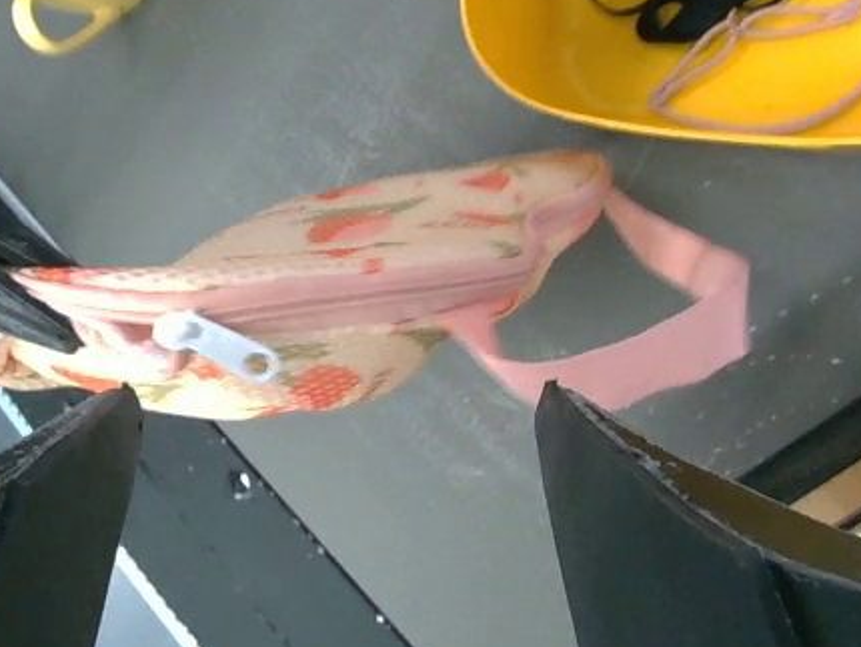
depth from camera for the bag near (359, 279)
A: 10 in
B: 7 in
C: 14 in
B
